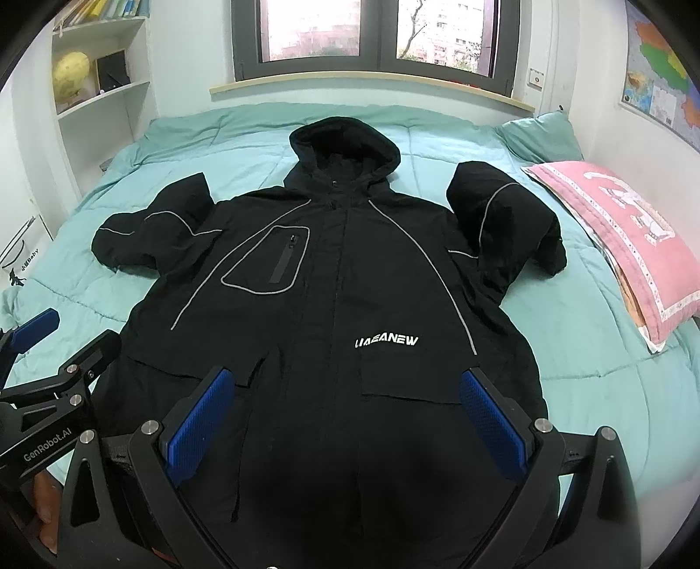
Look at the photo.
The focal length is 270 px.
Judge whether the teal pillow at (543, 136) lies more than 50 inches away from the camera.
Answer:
no
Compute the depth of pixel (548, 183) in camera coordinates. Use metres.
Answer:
0.643 metres
